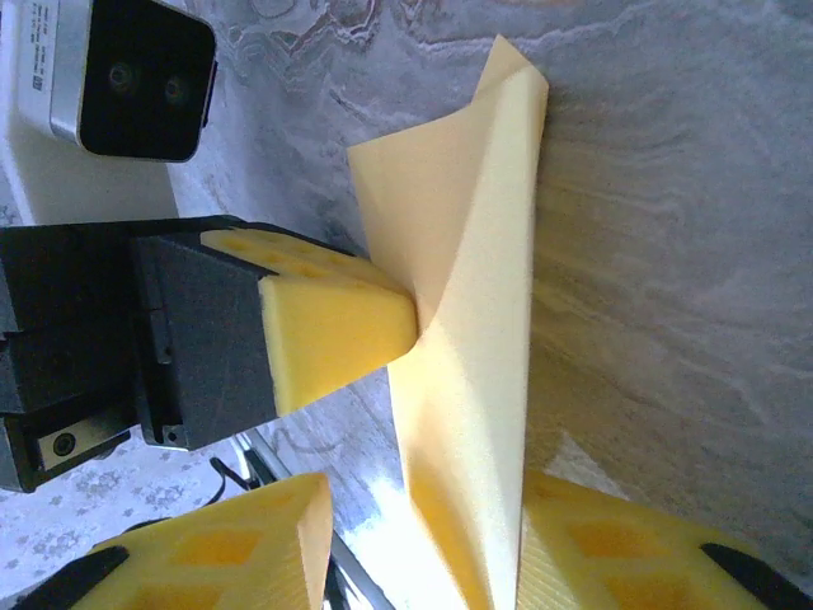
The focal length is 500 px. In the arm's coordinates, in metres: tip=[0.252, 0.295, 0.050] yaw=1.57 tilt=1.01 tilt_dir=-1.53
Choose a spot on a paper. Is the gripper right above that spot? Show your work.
Paper: pixel (478, 381)
Spot straight below the gripper: (513, 441)
Error right in the picture ≈ -0.013 m
Error up in the picture ≈ 0.006 m
Picture right, in the arm's axes = (cos(yaw), sin(yaw)) = (cos(1.57), sin(1.57)) = (0.001, 1.000)
Picture up, in the arm's axes = (-sin(yaw), cos(yaw)) = (-1.000, 0.001)
Move = error right × picture right + error up × picture up = -0.013 × (0.001, 1.000) + 0.006 × (-1.000, 0.001) = (-0.006, -0.013) m
Goal = tip + move = (0.252, 0.295) + (-0.006, -0.013) = (0.246, 0.282) m
Length of the move = √((-0.006)² + (-0.013)²) = 0.014 m
Lined up (within 0.02 m)? 0.014 < 0.02, so yes
